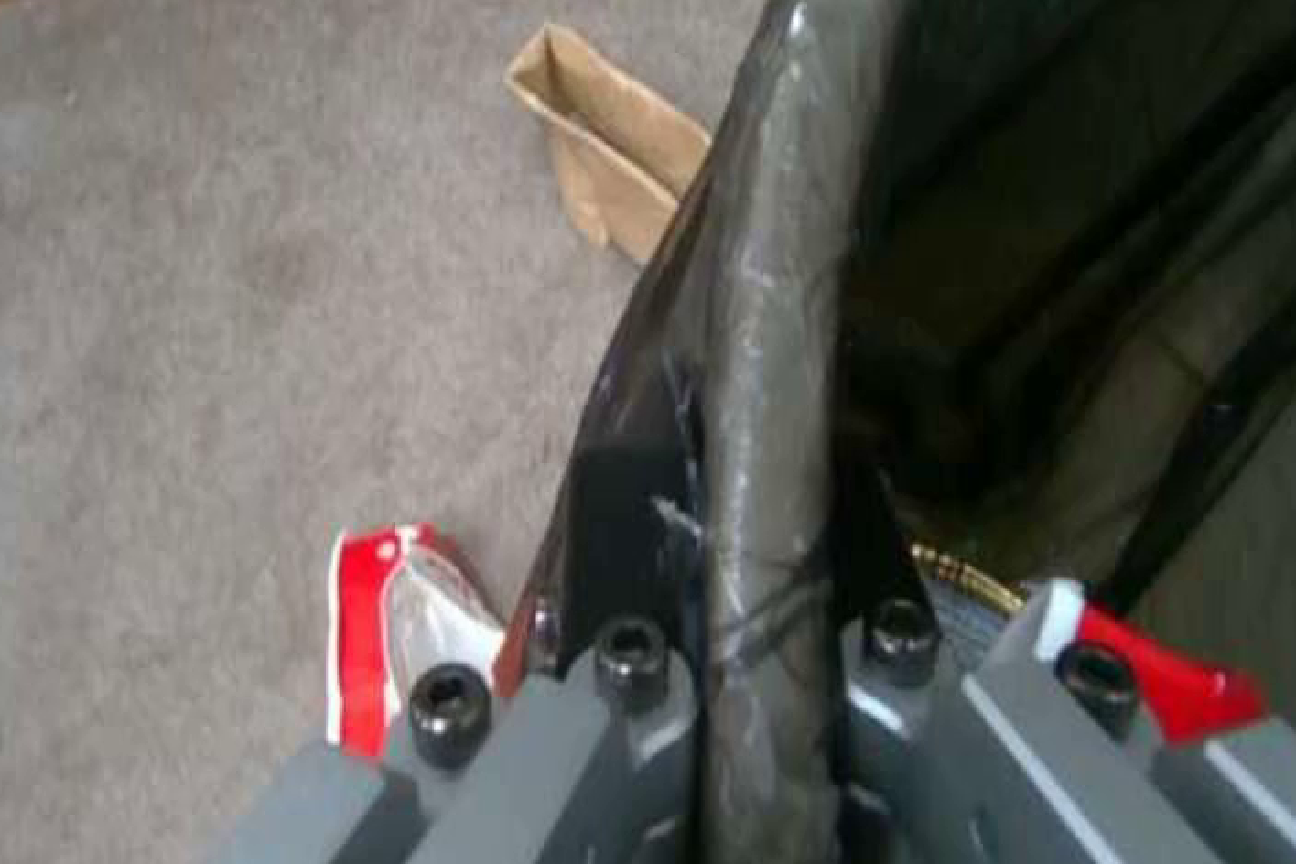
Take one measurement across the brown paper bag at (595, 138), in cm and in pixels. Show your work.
Physical span ≈ 7.5 cm
Opposite edges: (560, 187), (638, 81)
Span in the image = √((638 - 560)² + (187 - 81)²) = 132 px
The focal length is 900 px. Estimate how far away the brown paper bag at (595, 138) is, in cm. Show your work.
Depth = focal length · physical span / span in the image = 900 · 7.5 / 132 = 51.1 cm
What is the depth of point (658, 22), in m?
0.630
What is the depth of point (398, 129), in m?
0.639
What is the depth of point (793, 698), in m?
0.103
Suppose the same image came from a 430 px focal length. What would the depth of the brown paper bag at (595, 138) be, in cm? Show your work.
Depth = focal length · physical span / span in the image = 430 · 7.5 / 132 = 24.4 cm
